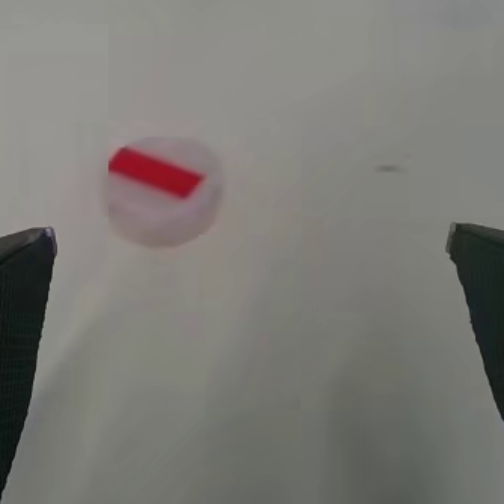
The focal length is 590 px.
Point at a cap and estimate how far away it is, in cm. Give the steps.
Location: (160, 190)
Edges: (106, 191), (221, 191)
Apparent size = 221 − 106 = 115 px
Physical size ≈ 3.5 cm
Distance from the camera = focal length × physical size / apparent size = 590 × 3.5 / 115 = 18.0 cm
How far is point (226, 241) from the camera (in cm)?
17.2
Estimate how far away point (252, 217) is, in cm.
17.7
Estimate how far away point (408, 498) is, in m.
0.114
